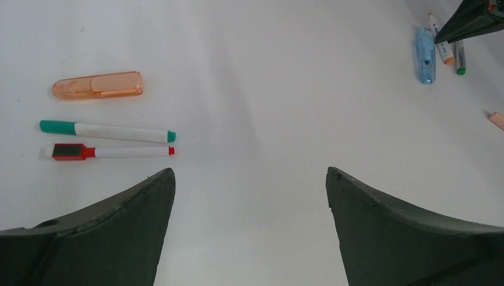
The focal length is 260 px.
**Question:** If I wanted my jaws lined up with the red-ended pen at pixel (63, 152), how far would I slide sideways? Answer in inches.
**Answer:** Just about 6.6 in to the left.

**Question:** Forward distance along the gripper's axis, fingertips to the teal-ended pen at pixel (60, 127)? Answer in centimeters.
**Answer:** Around 8.4 cm to go.

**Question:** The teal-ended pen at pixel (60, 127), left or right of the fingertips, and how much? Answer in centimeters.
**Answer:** Around 18.1 cm to the left.

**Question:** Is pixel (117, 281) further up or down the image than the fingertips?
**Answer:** In the image, pixel (117, 281) appears further down.

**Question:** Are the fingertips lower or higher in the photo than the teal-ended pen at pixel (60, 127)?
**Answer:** The fingertips are lower in the photo.

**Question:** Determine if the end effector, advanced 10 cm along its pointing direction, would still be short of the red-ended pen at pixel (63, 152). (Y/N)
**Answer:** N

